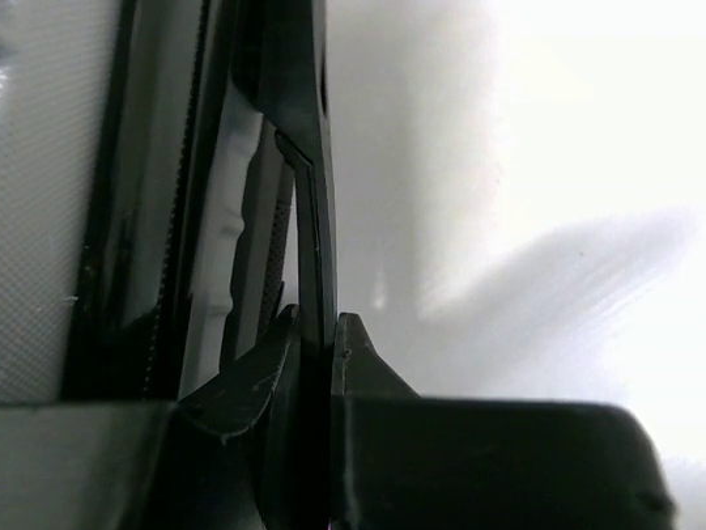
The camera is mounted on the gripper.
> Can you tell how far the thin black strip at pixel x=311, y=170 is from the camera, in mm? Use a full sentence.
The thin black strip at pixel x=311, y=170 is at a depth of 125 mm.
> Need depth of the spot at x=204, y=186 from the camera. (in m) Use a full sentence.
The spot at x=204, y=186 lies at roughly 0.123 m from the camera.
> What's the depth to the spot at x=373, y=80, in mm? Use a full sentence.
The camera sees the spot at x=373, y=80 at a depth of 211 mm.
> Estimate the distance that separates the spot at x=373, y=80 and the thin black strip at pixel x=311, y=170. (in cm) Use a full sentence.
The straight-line distance between the spot at x=373, y=80 and the thin black strip at pixel x=311, y=170 is 10.3 cm.
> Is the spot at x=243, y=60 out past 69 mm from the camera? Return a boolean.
True
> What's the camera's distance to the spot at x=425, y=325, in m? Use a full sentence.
The camera sees the spot at x=425, y=325 at a depth of 0.198 m.
